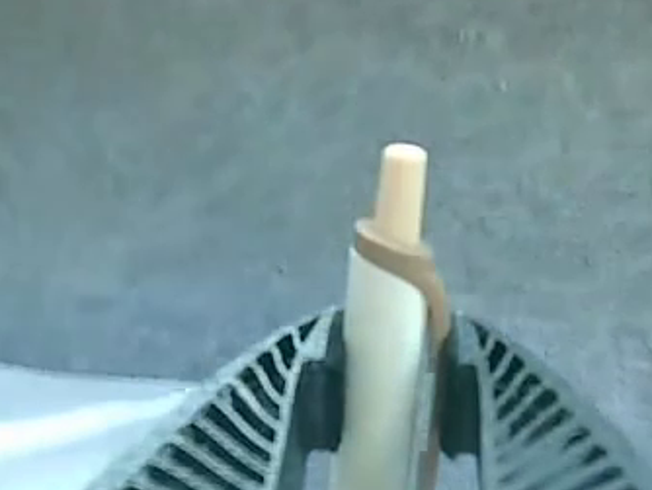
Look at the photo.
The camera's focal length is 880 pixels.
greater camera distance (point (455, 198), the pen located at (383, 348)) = point (455, 198)
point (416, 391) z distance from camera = 13.1 cm
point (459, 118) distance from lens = 39.1 cm
